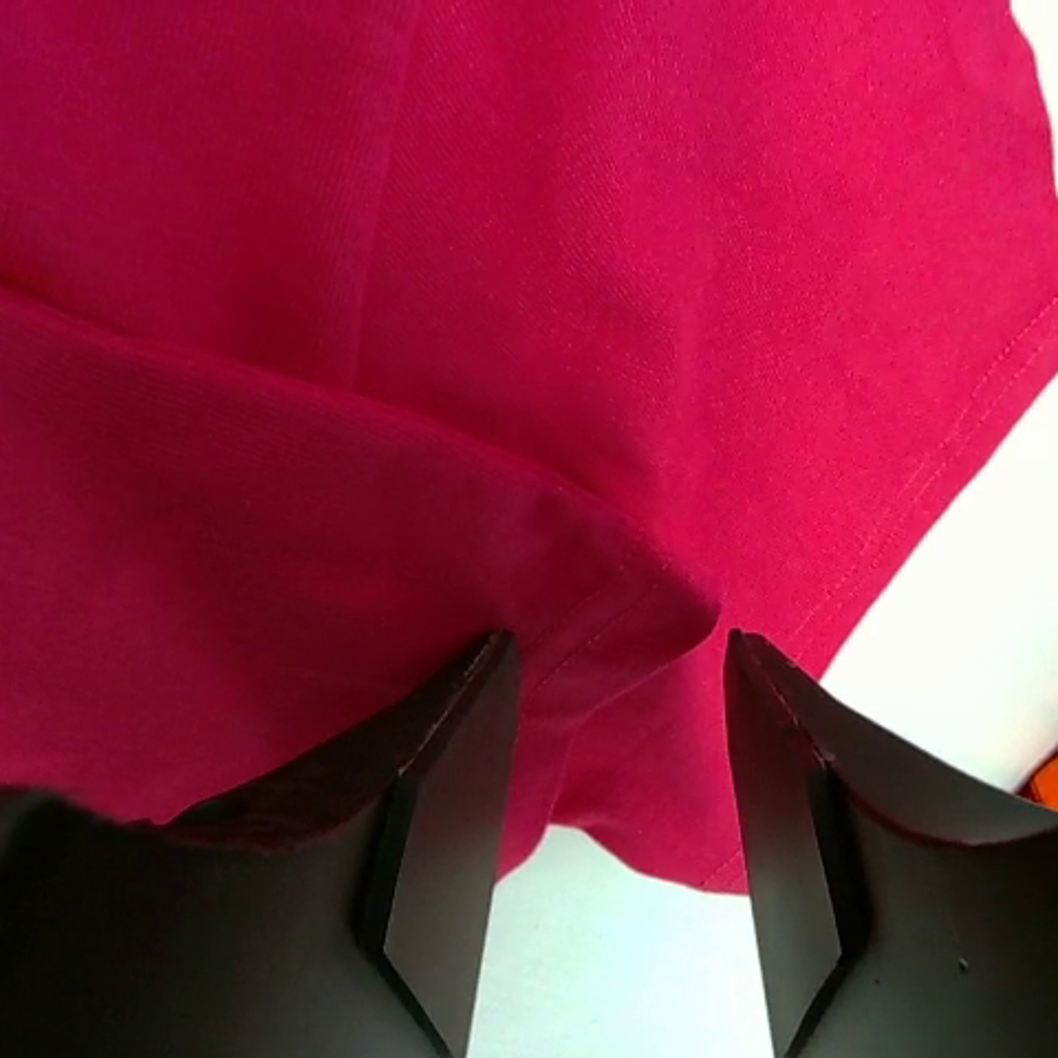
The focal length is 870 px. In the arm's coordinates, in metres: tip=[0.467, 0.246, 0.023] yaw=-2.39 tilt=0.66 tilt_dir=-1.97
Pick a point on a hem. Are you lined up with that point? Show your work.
Hem: at (605, 583)
Spot straight below the gripper: (613, 643)
Gap right in the picture ≈ -0.001 m
Gap up in the picture ≈ 0.013 m
Picture right, in the arm's axes = (cos(yaw), sin(yaw)) = (cos(-2.39), sin(-2.39)) = (-0.731, -0.683)
Picture up, in the arm's axes = (-sin(yaw), cos(yaw)) = (0.683, -0.731)
Move = gap right · picture right + gap up · picture up = -0.001 · (-0.731, -0.683) + 0.013 · (0.683, -0.731) = (0.010, -0.009) m
Target = tip + move = (0.467, 0.246) + (0.010, -0.009) = (0.477, 0.237) m
Length of the move = √(0.010² + (-0.009)²) = 0.013 m
Lined up (within 0.02 m)? 0.013 < 0.02, so yes
